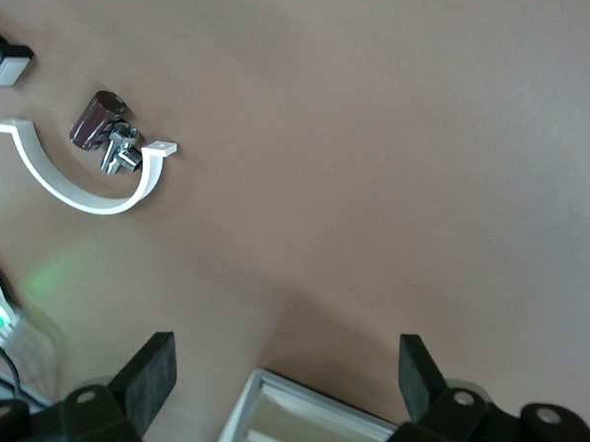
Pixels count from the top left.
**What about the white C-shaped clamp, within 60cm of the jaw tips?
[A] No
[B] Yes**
B

